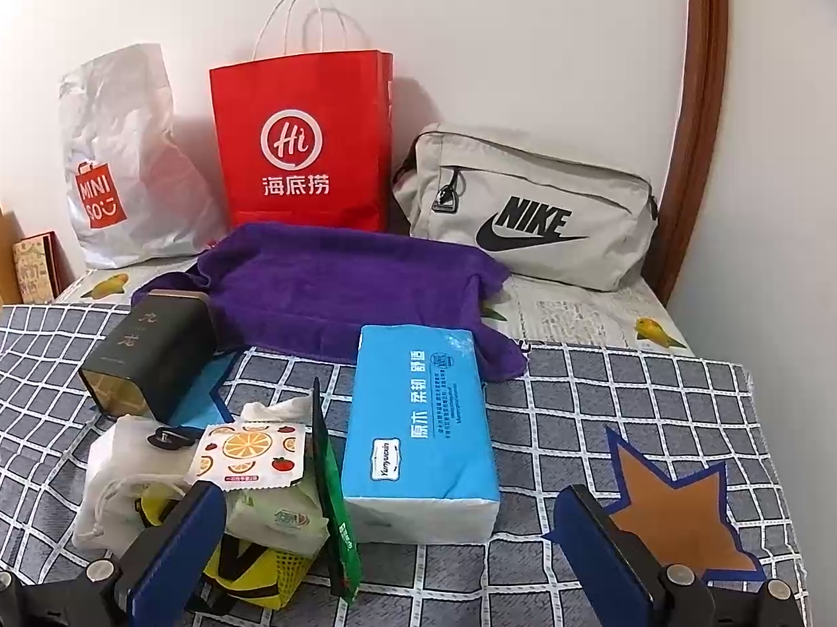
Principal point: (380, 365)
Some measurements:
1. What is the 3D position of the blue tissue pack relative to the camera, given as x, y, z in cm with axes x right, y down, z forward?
(1.5, 5.1, 21.8)
